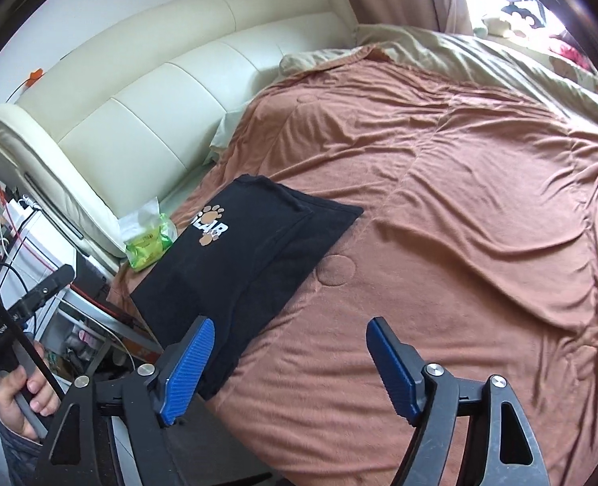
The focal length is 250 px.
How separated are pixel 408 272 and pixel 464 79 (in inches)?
28.01

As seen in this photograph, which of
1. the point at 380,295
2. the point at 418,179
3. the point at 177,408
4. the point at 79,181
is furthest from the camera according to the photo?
the point at 79,181

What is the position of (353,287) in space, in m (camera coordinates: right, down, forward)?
(0.059, 0.049, 0.274)

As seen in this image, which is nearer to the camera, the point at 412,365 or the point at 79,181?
the point at 412,365

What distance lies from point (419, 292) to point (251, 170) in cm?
46.6

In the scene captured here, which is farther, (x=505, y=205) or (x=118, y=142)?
(x=118, y=142)

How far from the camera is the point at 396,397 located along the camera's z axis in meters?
0.07

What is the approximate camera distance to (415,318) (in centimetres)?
21.9

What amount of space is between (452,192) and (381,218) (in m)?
0.13

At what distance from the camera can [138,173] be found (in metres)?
0.72

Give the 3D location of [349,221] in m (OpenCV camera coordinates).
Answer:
(0.073, -0.031, 0.361)

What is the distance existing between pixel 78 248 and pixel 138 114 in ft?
1.64

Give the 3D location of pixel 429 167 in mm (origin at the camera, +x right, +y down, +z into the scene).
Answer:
(231, -135, 400)

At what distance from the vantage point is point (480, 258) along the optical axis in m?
0.24

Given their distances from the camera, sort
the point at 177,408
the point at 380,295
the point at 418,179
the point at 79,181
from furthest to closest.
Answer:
the point at 79,181, the point at 418,179, the point at 380,295, the point at 177,408

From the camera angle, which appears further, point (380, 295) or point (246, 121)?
point (246, 121)

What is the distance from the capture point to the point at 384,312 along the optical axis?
9.34 inches

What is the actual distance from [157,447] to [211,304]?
0.30m

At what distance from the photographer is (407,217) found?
13.06 inches

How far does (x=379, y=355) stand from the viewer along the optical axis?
91 mm

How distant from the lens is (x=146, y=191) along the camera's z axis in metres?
0.76

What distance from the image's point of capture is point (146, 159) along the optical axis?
729 millimetres

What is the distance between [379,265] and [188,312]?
25.9cm
